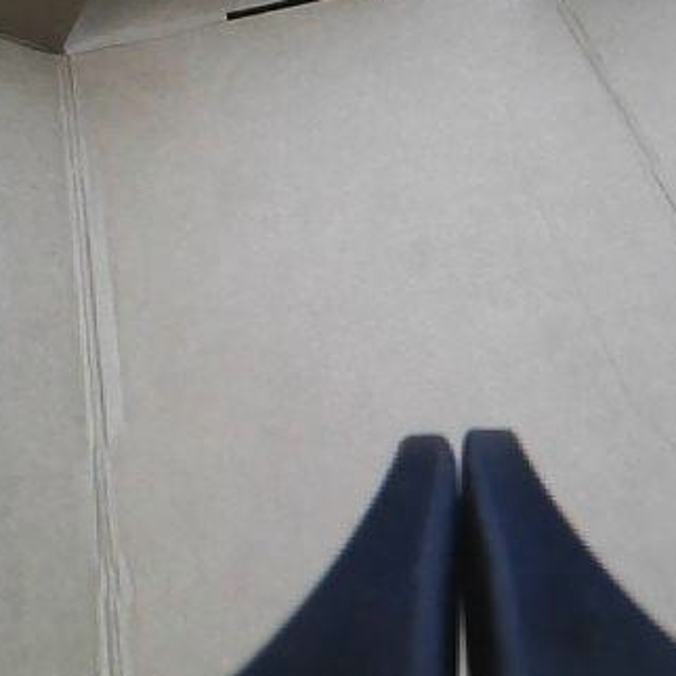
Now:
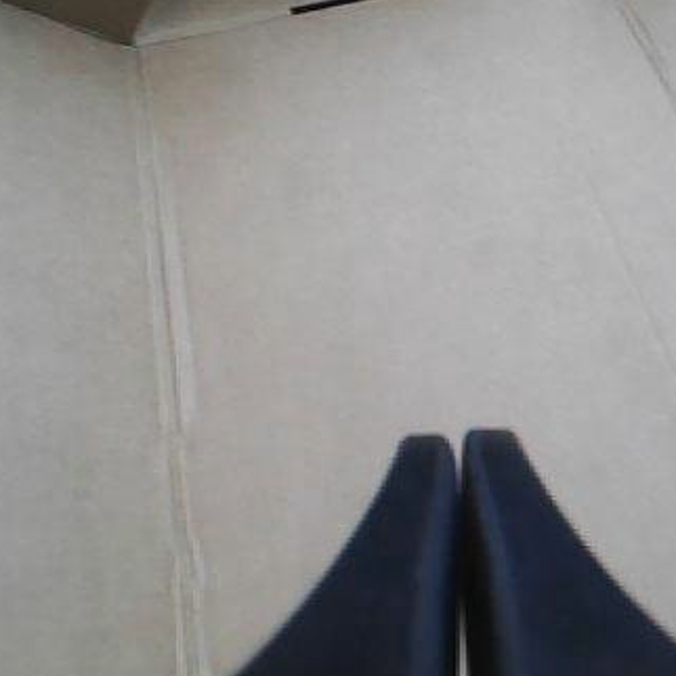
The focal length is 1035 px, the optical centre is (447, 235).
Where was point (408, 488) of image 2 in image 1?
on the gripper
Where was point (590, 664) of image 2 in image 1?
on the gripper
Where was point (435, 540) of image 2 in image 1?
on the gripper
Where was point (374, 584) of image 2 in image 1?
on the gripper
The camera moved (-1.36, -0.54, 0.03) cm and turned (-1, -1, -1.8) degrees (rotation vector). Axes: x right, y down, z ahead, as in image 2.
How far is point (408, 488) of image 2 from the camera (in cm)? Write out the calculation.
Match in image 1: it moves with the camera, so can't triangulate
Depth ≈ 10.0 cm
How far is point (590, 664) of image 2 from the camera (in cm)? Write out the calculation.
Match in image 1: it moves with the camera, so can't triangulate
Depth ≈ 7.2 cm
